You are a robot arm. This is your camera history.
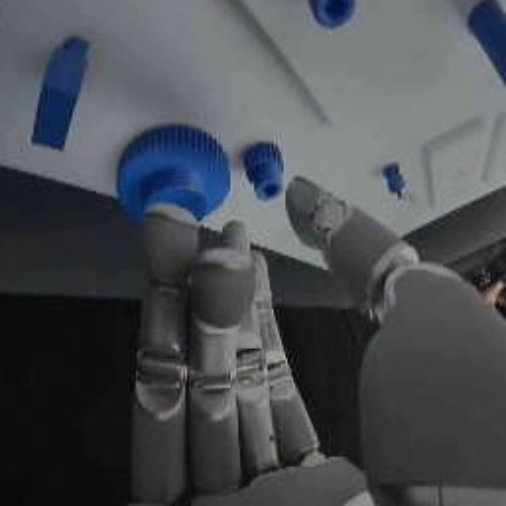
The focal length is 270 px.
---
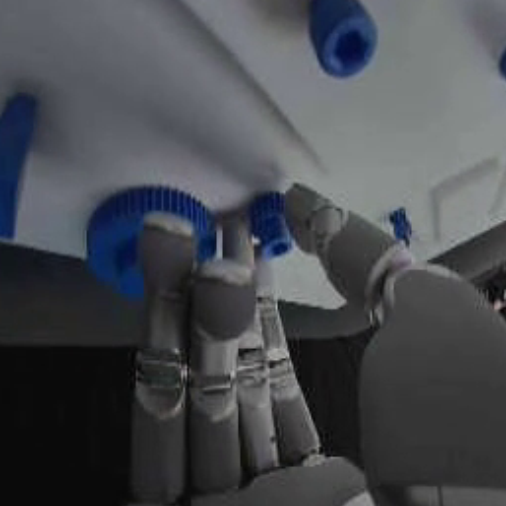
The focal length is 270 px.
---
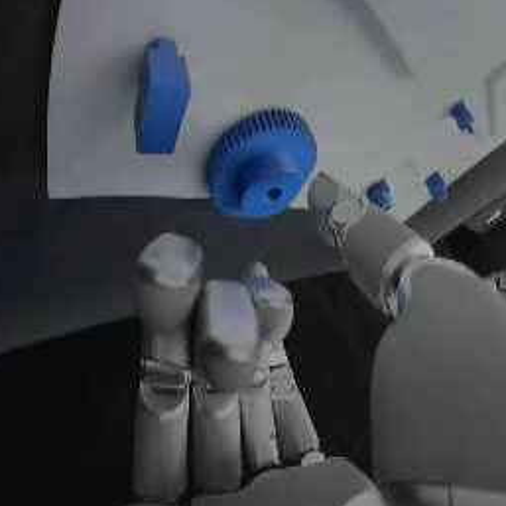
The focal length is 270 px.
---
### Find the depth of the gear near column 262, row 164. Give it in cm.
approximately 12.6 cm

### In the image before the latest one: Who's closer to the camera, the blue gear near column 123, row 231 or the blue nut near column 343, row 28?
the blue nut

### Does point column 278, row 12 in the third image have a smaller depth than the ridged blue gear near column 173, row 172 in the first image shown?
yes

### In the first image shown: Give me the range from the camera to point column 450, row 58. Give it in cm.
approximately 9.5 cm

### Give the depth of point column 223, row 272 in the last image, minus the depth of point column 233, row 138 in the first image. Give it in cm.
12.6 cm

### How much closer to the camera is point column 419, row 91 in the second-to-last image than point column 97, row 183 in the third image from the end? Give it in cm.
6.5 cm

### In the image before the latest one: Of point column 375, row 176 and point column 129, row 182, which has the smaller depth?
point column 129, row 182

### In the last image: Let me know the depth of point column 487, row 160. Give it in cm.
approximately 27.0 cm

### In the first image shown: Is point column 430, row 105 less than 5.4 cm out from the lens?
no

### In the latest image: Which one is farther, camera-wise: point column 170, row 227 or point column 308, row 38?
point column 170, row 227

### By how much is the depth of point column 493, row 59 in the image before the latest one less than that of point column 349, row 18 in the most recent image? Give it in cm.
3.1 cm

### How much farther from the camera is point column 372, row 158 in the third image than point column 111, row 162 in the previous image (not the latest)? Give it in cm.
9.3 cm

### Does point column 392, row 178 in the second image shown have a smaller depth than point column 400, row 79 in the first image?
no

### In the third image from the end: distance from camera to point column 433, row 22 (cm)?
approximately 7.9 cm

